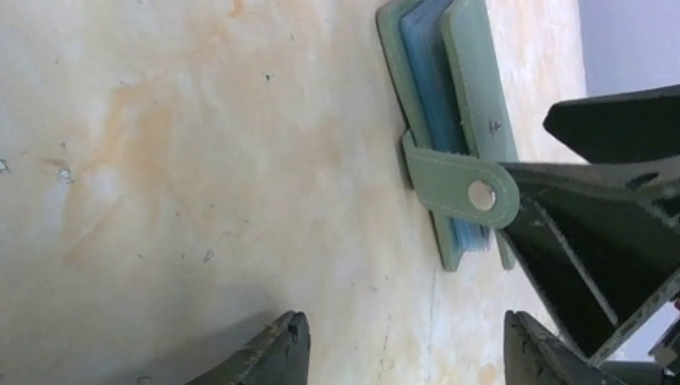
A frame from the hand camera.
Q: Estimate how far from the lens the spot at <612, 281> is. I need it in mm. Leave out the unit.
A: 178
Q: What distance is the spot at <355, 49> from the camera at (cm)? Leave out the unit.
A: 19.6
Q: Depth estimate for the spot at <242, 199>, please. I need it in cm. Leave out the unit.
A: 14.5
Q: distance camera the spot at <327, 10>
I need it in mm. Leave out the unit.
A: 183
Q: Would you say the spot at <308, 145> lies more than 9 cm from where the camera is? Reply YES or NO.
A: YES
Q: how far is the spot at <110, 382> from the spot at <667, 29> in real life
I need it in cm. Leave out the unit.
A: 64.0
